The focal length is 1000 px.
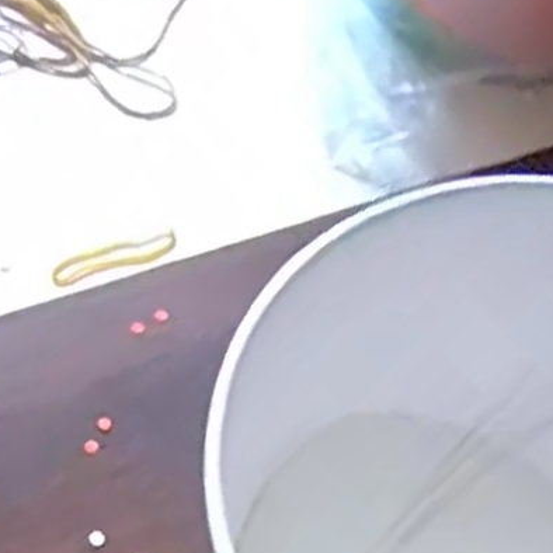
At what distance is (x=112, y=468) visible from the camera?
0.363 meters

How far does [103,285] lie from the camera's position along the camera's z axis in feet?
1.336

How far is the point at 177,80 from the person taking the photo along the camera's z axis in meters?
0.469

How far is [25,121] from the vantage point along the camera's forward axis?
0.461 metres

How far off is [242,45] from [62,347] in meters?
0.178

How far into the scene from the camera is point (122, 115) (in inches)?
18.26

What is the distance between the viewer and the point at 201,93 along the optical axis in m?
0.468

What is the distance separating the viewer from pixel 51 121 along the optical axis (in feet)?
1.515

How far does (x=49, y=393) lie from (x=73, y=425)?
17 mm

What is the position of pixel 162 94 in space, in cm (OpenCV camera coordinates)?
(-5.3, -8.3, 46.6)

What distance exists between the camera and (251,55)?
482mm

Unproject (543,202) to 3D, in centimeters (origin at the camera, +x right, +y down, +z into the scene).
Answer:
(6.9, -1.9, 27.5)

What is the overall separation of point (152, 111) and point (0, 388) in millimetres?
154

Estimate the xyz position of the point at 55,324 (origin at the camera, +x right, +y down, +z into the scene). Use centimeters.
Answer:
(-8.9, 1.9, 39.5)

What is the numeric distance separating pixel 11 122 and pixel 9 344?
0.124m

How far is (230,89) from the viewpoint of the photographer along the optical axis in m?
0.471

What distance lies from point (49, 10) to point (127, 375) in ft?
0.652
